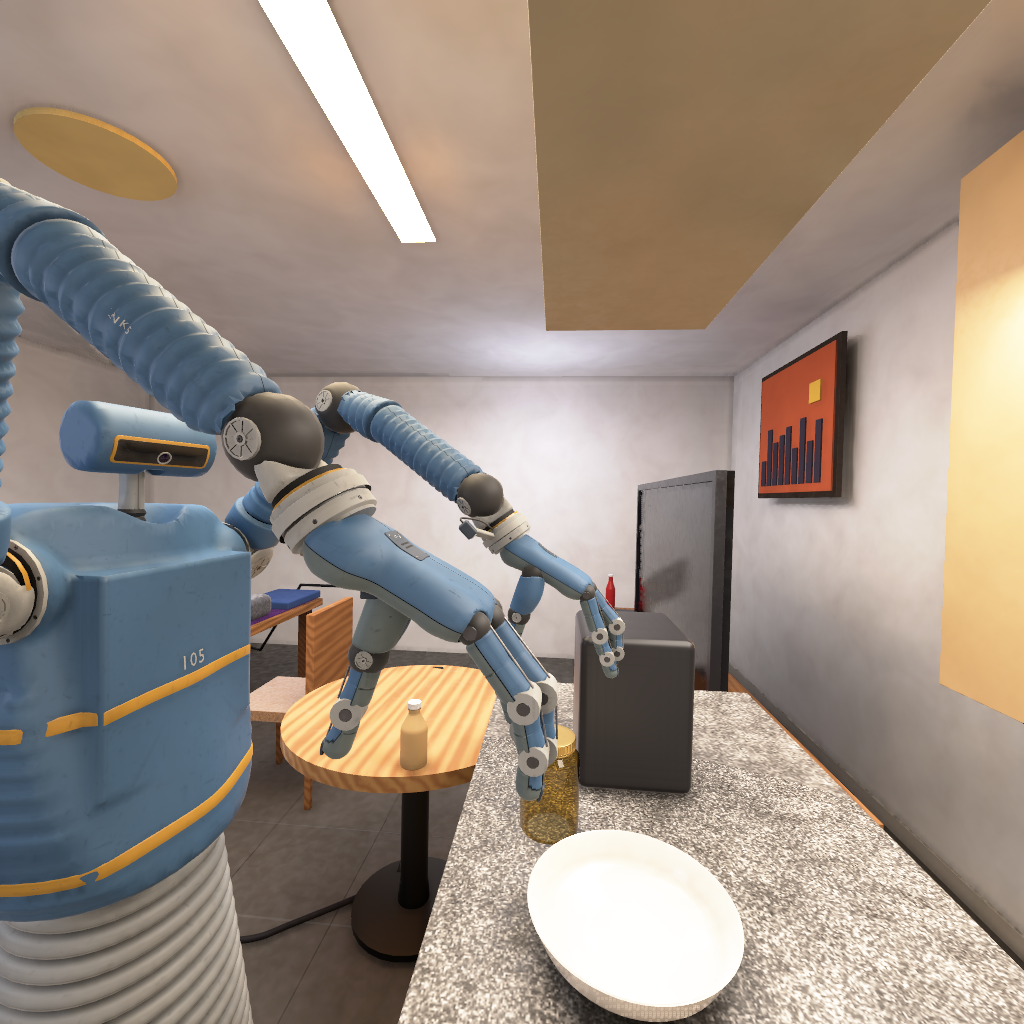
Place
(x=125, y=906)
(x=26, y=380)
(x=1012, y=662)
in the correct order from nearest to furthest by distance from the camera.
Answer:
(x=125, y=906)
(x=1012, y=662)
(x=26, y=380)

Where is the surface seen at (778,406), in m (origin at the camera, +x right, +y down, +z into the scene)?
(1.811, -0.717, 3.298)

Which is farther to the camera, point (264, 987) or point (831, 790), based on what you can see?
point (264, 987)

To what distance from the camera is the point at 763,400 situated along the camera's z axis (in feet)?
11.616

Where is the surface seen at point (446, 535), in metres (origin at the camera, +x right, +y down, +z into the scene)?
(-0.641, 0.230, 4.750)

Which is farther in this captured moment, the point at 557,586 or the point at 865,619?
the point at 865,619

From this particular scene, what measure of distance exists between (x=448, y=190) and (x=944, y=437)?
7.414ft

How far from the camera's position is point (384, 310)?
3.087 metres

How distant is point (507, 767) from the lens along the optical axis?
1019 mm

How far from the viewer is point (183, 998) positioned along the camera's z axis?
0.835m

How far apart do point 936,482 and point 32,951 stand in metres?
2.972

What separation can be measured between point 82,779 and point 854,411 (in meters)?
3.297

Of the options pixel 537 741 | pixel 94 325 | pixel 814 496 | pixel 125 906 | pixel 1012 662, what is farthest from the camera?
pixel 814 496

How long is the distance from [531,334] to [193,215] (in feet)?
6.730

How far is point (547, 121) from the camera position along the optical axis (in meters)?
0.562

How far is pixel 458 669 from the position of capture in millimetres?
2161

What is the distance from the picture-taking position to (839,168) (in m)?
0.629

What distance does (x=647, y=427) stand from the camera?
179.40 inches

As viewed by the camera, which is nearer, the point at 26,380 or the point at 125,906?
the point at 125,906

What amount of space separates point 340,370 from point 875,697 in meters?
4.640

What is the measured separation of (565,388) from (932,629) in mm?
3308

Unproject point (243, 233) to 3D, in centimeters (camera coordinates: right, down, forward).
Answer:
(-122.4, -126.9, 221.2)

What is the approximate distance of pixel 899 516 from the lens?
228.5 cm
